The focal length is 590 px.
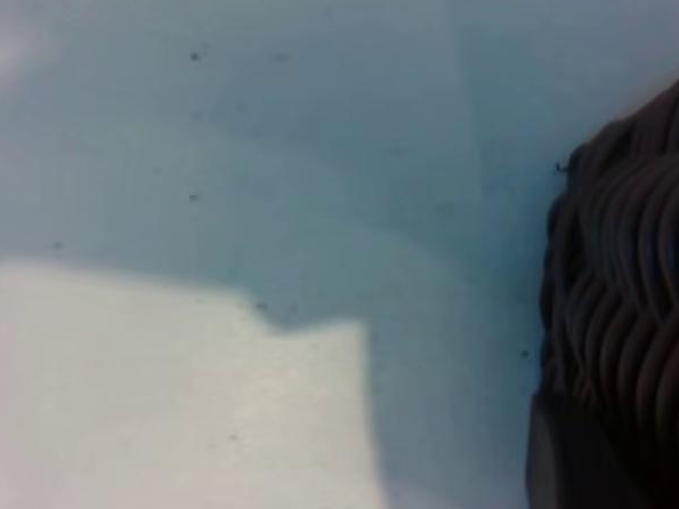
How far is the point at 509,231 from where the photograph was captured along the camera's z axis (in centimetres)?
14.0

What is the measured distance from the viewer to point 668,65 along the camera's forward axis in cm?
13.7

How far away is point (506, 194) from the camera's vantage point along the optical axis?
138 millimetres

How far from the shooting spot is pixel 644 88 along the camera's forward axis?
0.137m
